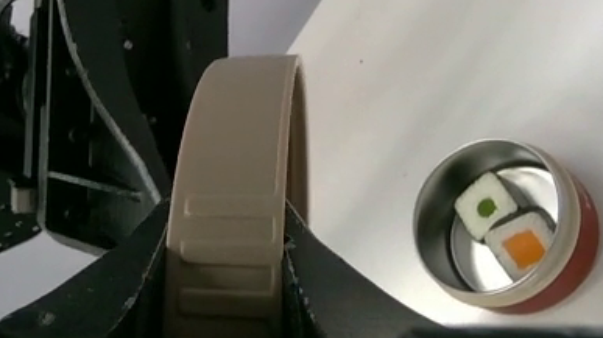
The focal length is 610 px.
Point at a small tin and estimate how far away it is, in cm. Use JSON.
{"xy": [463, 265], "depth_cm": 45.0}
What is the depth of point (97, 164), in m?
0.23
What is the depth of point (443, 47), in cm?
57.0
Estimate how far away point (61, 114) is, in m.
0.23
